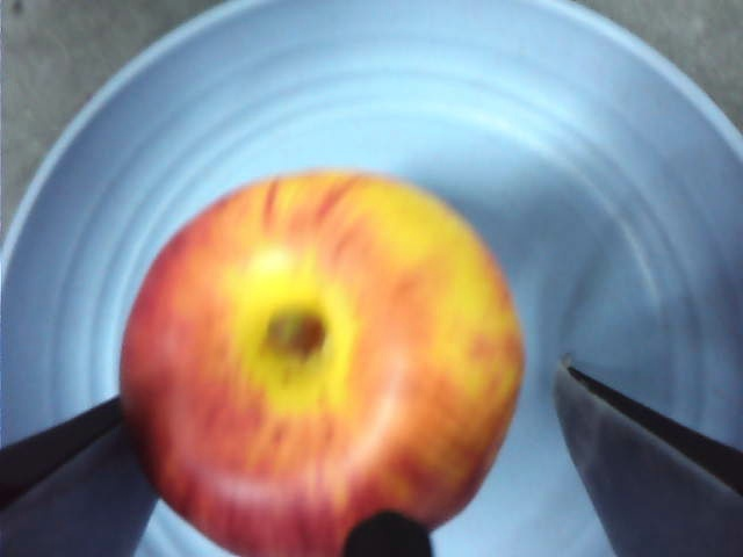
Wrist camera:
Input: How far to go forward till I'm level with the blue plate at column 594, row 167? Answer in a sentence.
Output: The approach depth from the fingertips to the blue plate is about 1.0 in.
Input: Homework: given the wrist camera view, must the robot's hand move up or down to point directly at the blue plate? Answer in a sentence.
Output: In the gripper's camera frame, the direction toward the blue plate is up.
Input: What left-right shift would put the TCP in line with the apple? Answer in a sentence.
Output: The arm's lateral step to align the jaws with the apple is 0.3 in left.
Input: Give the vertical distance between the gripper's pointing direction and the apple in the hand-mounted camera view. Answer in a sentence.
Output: Looking through the wrist camera, the vertical separation between the gripper's forward line and the apple is 1.4 in up.
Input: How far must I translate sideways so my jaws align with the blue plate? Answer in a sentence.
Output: Measured sideways from the fingers, the position of the blue plate is 2.2 in right.
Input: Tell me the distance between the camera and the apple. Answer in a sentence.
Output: From the viewpoint of this photo, the apple is 2.9 in away.
